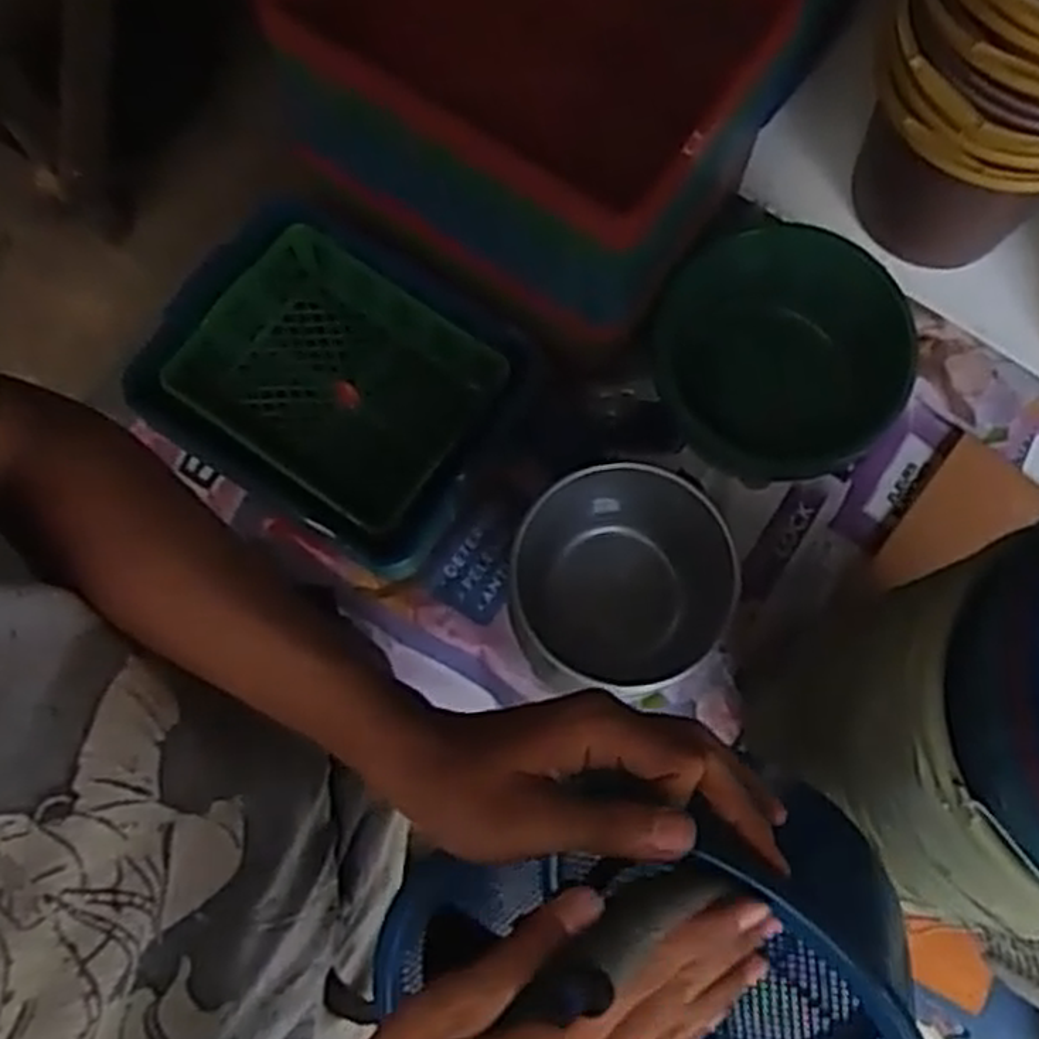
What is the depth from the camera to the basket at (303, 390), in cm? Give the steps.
Edges: (188, 283), (471, 470)
True span parallel to the image plane ≈ 34.1 cm
Apparent span = √((471 - 188)² + (470 - 283)²) = 339 px
Focal length ≈ 1040 px
Depth = focal length × true span / apparent span = 1040 × 34.1 / 339 = 104.6 cm
